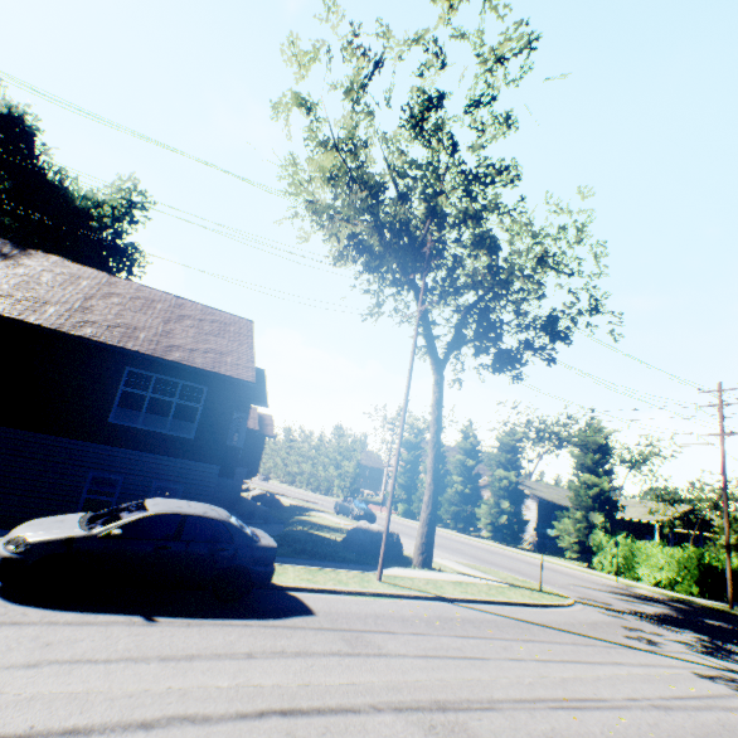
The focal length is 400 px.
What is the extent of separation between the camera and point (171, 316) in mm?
18217

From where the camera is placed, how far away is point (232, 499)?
33.7 meters

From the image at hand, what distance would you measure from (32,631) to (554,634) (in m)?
10.9

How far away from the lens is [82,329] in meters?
14.2

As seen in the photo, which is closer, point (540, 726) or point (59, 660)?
point (59, 660)

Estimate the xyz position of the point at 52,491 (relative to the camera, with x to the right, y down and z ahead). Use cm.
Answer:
(-1039, 406, 1280)

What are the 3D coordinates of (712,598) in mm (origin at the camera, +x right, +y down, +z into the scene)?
(19615, 13233, 23167)

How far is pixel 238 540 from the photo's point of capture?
323 inches

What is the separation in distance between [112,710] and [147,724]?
0.44 metres

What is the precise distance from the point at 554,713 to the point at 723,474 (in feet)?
76.4

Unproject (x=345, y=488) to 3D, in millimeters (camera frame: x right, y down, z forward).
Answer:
(-3924, 19753, 65531)

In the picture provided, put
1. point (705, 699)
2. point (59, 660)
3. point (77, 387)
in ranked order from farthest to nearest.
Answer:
point (77, 387) > point (705, 699) > point (59, 660)

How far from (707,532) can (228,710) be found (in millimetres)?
53497

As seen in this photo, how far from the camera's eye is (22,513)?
40.5ft

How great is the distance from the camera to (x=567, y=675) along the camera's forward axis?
7.40 m

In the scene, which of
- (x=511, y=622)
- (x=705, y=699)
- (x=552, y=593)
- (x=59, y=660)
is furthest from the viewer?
(x=552, y=593)

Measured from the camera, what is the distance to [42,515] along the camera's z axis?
12.6 meters

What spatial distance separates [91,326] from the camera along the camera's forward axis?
47.8 ft

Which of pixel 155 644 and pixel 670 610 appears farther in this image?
pixel 670 610

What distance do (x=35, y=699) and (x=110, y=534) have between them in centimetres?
336

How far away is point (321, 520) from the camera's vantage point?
90.3 ft

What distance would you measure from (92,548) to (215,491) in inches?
1123

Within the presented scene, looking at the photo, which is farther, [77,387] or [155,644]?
[77,387]
